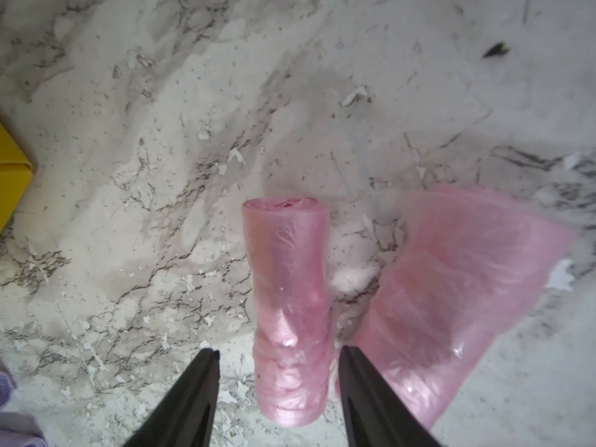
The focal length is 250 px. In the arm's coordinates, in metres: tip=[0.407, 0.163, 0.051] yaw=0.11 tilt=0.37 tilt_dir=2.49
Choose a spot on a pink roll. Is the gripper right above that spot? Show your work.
Pink roll: pixel (288, 302)
Going straight down, the gripper lands at: (283, 337)
Gap right in the picture: about 0.002 m
Gap up in the picture: about 0.016 m
Picture right, in the arm's axes = (cos(yaw), sin(yaw)) = (cos(0.11), sin(0.11)) = (0.994, 0.110)
Picture up, in the arm's axes = (-sin(yaw), cos(yaw)) = (-0.110, 0.994)
Move = gap right * picture right + gap up * picture up = 0.002 * (0.994, 0.110) + 0.016 * (-0.110, 0.994) = (0.000, 0.016) m
New position = tip + move = (0.407, 0.163) + (0.000, 0.016) = (0.407, 0.179) m
Distance to move = sqrt(0.000^2 + 0.016^2) = 0.016 m
Lined up (within 0.02 m)? 0.016 < 0.02, so yes
